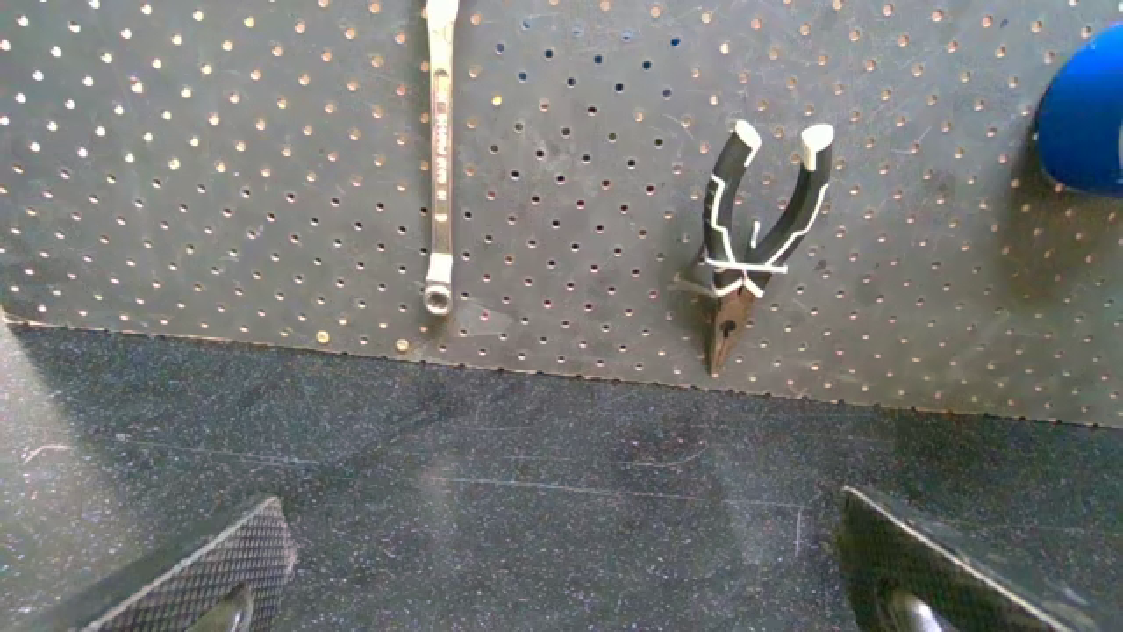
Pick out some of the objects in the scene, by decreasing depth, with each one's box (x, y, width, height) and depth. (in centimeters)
- black and white pliers: [702, 121, 133, 255], 31.7 cm
- metal wrench: [423, 0, 35, 316], 30.4 cm

